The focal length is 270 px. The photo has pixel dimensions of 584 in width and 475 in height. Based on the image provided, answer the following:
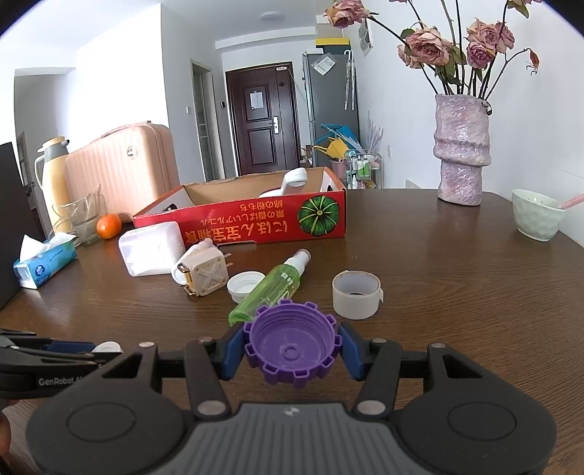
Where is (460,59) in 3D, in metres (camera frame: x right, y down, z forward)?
(0.320, -0.390, 0.329)

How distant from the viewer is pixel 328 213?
1.209ft

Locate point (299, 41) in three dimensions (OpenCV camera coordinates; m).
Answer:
(0.111, -3.709, 3.407)

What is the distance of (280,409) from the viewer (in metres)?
0.056

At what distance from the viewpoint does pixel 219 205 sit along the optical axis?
35.9 cm

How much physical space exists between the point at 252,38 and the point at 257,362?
4.891 metres

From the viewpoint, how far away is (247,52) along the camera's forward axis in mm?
3545

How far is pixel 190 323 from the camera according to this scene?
247mm

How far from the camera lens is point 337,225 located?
0.378 meters

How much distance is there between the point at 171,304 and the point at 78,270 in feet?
0.947

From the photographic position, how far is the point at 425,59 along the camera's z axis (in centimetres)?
30.2

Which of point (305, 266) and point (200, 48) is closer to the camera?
point (305, 266)

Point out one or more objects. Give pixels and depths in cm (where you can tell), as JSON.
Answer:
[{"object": "purple cap", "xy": [292, 345], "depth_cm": 13.4}, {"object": "tape roll", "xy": [356, 294]}]

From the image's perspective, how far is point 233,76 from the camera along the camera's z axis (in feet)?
12.473

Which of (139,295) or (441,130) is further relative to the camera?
(441,130)

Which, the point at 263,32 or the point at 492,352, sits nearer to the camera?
the point at 492,352

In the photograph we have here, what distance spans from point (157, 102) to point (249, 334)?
3.010 meters

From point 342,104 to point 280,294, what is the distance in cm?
299.1
